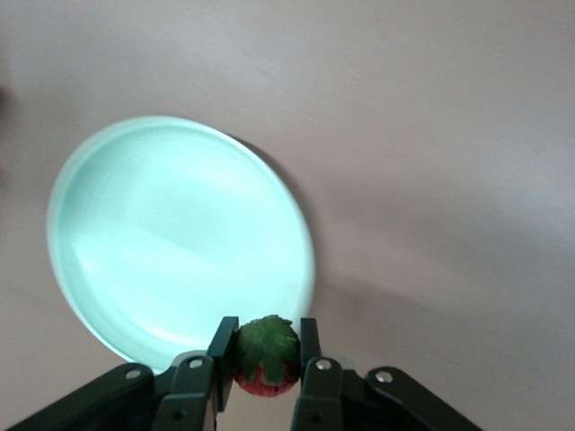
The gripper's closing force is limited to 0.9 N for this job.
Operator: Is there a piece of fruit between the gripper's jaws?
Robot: Yes, there is a strawberry between the jaws.
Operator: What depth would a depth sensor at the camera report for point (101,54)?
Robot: Somewhere near 250 millimetres.
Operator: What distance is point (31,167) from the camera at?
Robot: 280 millimetres, roughly.
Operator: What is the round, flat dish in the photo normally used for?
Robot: Serving or holding food
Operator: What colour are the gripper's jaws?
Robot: Black
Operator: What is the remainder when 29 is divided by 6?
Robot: The remainder is 5.
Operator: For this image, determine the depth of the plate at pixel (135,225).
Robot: Close to 274 millimetres.
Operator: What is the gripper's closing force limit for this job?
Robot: The closing force is limited to 0.9 N.
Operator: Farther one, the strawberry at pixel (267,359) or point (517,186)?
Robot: Point (517,186) lies farther out.
